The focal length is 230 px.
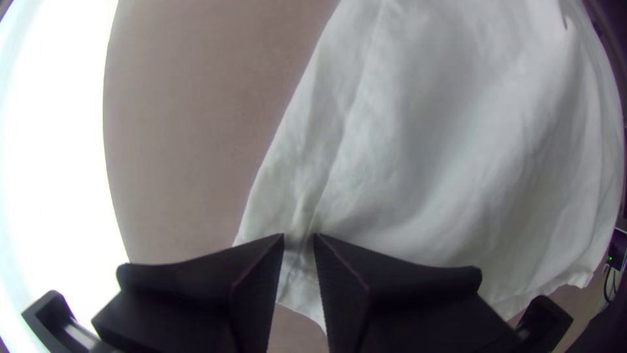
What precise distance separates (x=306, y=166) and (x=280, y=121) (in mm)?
30

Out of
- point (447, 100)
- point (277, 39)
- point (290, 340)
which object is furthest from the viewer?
point (290, 340)

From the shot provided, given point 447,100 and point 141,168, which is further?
point 141,168

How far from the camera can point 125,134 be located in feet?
0.491

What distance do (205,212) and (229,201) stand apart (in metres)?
0.021

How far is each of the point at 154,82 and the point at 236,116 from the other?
8.5 cm

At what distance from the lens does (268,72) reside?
0.119 meters

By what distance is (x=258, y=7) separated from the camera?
0.377 feet

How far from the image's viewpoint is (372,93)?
103 mm

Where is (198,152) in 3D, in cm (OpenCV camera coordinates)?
(-6.3, -1.8, 13.5)

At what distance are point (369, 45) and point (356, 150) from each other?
5.9 centimetres

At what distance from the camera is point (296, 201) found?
0.118 metres

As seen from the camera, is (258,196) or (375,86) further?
(258,196)

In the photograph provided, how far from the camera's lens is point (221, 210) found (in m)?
0.136

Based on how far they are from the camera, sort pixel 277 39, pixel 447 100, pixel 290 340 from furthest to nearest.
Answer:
pixel 290 340, pixel 277 39, pixel 447 100

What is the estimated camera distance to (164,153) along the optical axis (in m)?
0.141

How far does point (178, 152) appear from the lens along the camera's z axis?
0.454 feet

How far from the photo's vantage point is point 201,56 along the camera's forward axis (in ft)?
0.416

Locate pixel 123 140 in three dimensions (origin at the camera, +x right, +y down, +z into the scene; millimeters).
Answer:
(-151, -35, 151)

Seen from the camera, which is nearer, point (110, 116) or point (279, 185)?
point (279, 185)

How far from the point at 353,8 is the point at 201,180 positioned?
0.142m

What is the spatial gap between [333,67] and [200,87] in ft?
0.280

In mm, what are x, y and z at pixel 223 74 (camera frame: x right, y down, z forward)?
(-47, -67, 125)
